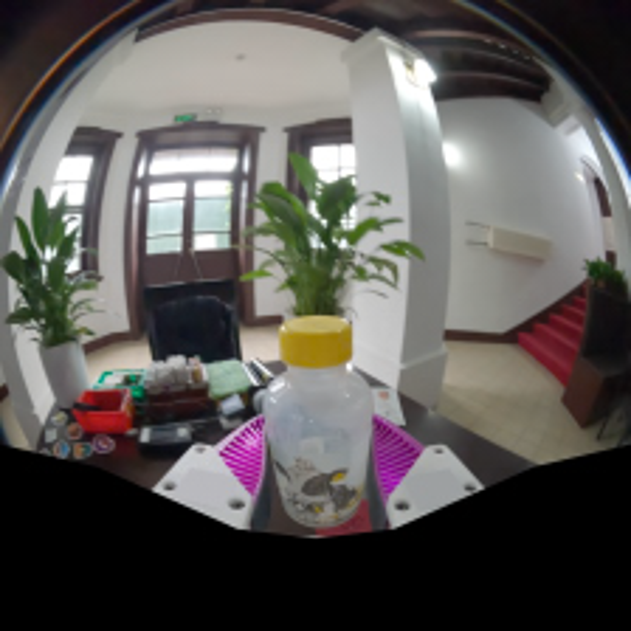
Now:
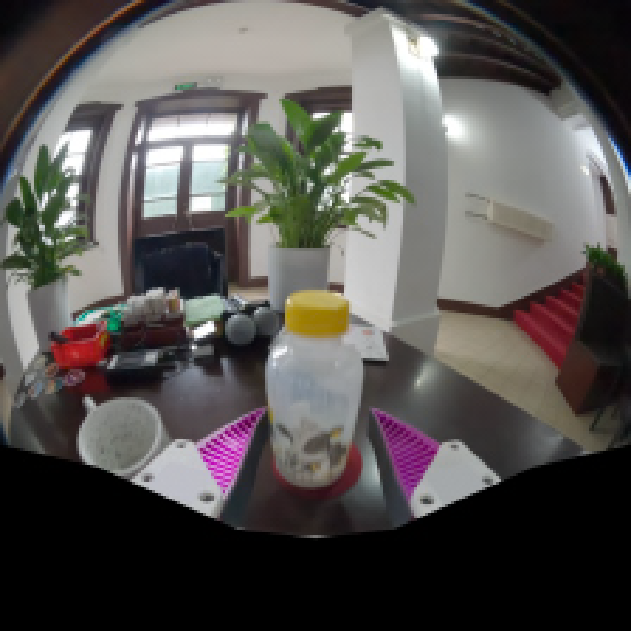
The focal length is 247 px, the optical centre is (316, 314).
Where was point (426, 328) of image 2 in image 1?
[434, 365]
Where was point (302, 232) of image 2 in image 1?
[318, 299]
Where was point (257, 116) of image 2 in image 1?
[258, 151]
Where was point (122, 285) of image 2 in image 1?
[128, 322]
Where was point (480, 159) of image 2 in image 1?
[478, 184]
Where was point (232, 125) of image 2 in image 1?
[233, 160]
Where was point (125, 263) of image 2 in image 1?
[130, 299]
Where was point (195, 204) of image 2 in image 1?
[199, 241]
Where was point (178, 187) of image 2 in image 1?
[182, 224]
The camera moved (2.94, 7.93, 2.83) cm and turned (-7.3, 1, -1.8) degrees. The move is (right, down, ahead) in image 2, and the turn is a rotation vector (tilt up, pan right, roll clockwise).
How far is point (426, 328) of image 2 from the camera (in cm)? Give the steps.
Match in image 1: (434, 365)
Lens distortion: too large to triangulate
Depth by eye ~ 137.9 cm
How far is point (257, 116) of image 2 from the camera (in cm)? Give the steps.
Match in image 1: (258, 151)
Lens distortion: too large to triangulate
Depth by eye ~ 247.5 cm
